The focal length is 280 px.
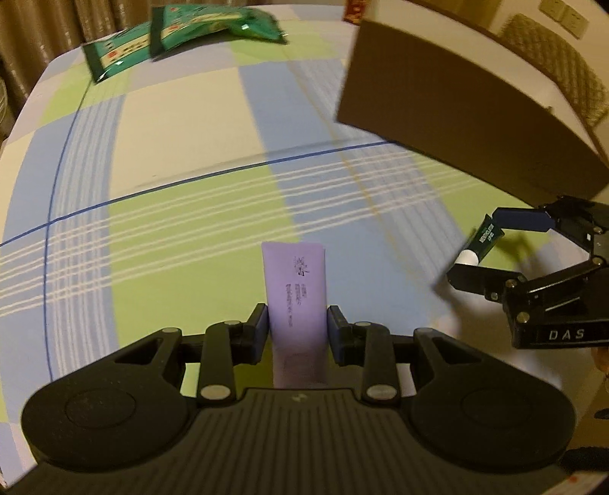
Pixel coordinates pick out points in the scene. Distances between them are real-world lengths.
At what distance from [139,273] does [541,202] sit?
1.341 feet

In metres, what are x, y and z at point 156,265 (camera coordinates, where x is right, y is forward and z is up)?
(-0.100, 0.180, -0.017)

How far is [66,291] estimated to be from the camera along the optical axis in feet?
0.518

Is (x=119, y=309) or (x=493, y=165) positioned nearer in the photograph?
(x=119, y=309)

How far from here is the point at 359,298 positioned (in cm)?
18.7

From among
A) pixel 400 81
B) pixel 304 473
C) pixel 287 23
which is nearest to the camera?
pixel 304 473

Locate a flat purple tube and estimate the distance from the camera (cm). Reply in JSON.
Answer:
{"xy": [295, 281], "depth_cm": 12.6}

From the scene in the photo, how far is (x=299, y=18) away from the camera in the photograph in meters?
0.399

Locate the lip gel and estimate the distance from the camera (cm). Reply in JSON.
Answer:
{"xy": [485, 239], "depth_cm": 19.6}

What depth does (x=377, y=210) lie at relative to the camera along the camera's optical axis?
0.222 m

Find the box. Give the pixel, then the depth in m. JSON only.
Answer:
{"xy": [456, 114], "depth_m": 0.204}

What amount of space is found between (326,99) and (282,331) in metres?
0.252

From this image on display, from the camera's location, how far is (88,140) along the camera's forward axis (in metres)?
0.222

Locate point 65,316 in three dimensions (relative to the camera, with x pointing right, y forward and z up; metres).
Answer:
(-0.172, 0.150, -0.055)

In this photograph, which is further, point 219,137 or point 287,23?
point 287,23

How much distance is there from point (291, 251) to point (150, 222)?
0.130 metres

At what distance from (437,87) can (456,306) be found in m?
0.178

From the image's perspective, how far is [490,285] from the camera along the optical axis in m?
0.150

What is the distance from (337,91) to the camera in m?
0.292

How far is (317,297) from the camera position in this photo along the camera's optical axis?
0.418ft
